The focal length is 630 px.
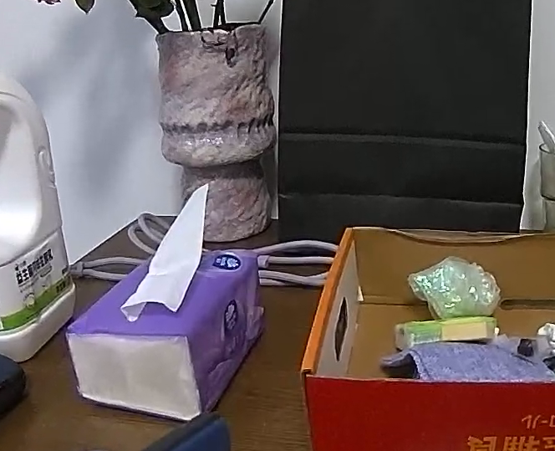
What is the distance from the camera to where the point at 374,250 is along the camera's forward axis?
533mm

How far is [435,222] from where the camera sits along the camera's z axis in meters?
0.635

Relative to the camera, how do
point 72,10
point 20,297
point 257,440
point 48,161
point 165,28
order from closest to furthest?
point 257,440, point 20,297, point 48,161, point 165,28, point 72,10

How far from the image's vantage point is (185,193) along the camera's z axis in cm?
74.1

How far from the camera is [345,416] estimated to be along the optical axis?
0.327m

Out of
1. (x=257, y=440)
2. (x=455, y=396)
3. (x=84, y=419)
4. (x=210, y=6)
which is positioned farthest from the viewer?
(x=210, y=6)

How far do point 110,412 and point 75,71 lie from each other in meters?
0.582

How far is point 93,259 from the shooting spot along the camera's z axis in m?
0.711

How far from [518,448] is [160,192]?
65.1 cm

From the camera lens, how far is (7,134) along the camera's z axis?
19.28 inches

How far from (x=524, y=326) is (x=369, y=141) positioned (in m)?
0.250

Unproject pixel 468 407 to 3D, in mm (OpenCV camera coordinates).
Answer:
(99, 97, 310)

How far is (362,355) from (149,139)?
19.69 inches

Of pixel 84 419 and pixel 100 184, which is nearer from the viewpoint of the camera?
pixel 84 419

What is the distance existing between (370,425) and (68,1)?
754 millimetres

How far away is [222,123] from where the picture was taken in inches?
26.57

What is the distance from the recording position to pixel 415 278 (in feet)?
1.608

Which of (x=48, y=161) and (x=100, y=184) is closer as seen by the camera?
(x=48, y=161)

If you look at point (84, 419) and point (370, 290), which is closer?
point (84, 419)

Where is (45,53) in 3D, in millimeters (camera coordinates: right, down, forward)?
(-356, -253, 866)

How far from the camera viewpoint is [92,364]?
0.418m

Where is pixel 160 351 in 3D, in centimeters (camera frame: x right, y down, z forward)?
(-7.8, 7.9, 39.4)

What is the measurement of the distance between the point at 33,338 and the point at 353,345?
27.2 cm
